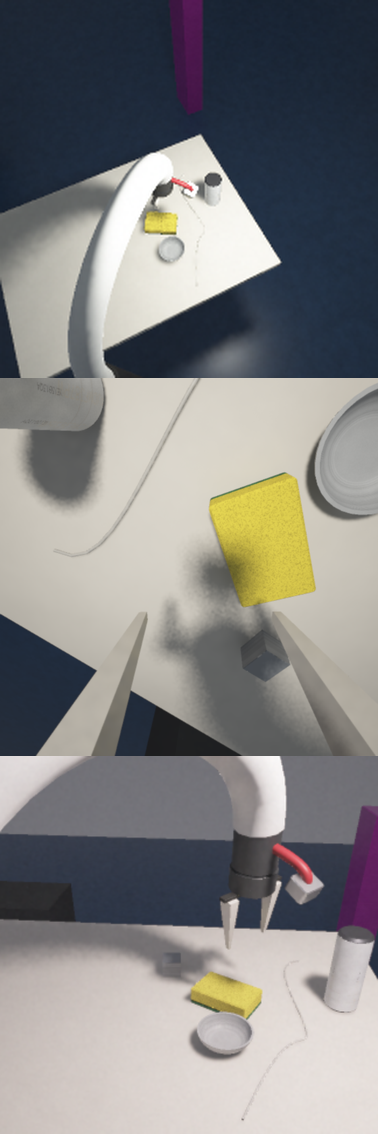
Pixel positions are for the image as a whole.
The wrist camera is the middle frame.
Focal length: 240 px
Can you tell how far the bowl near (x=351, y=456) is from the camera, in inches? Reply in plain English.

Relative to the camera, the bowl near (x=351, y=456) sits at a depth of 7.0 inches.

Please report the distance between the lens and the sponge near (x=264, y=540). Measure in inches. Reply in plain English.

Along the camera's viewing axis, the sponge near (x=264, y=540) is 7.5 inches out.

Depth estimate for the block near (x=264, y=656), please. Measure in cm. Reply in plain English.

The block near (x=264, y=656) is at a depth of 24.7 centimeters.

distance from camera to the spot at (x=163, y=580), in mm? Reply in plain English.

The spot at (x=163, y=580) has a depth from the camera of 253 millimeters.

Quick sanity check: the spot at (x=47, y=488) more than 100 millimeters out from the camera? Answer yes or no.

Yes.

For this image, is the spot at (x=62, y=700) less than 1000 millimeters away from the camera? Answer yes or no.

No.

